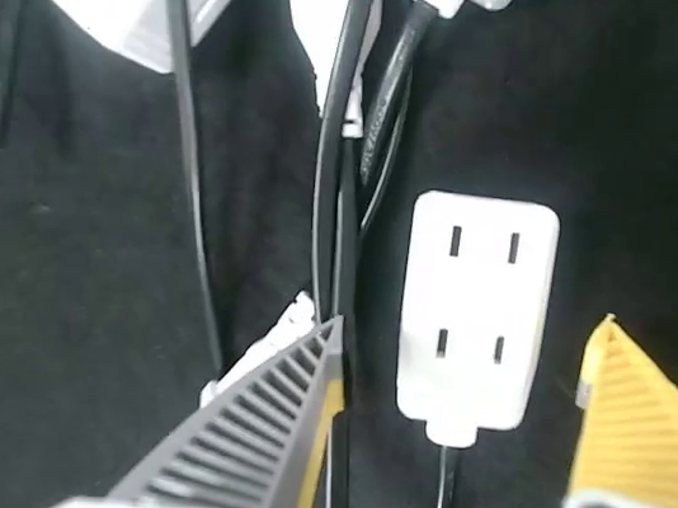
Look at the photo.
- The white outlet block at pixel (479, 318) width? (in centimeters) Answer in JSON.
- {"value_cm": 2.9}
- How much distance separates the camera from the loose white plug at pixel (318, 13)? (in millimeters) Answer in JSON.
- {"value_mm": 127}
